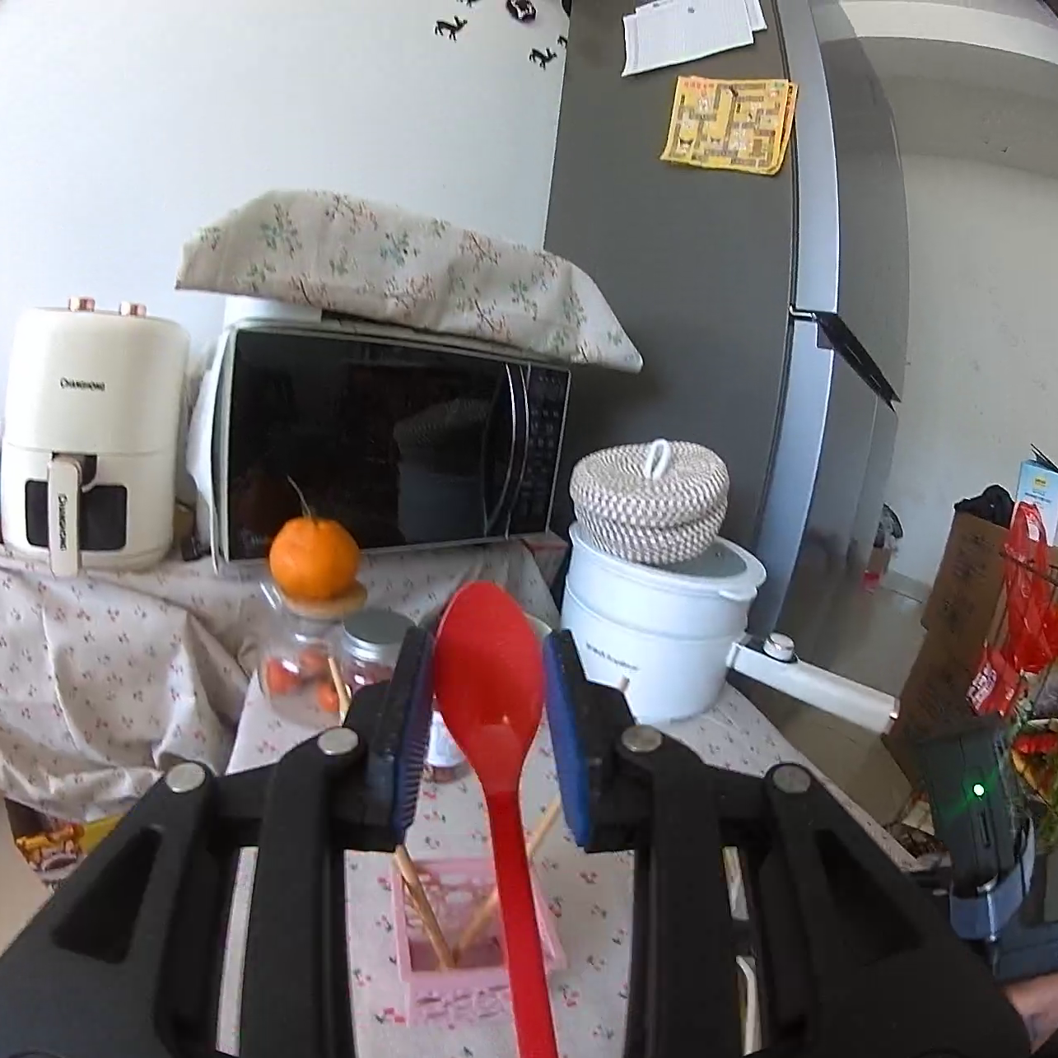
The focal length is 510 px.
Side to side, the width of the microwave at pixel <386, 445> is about 25 centimetres.
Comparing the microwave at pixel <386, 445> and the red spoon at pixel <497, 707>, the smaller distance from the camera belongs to the red spoon.
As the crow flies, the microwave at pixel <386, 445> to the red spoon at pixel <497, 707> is 48 centimetres.
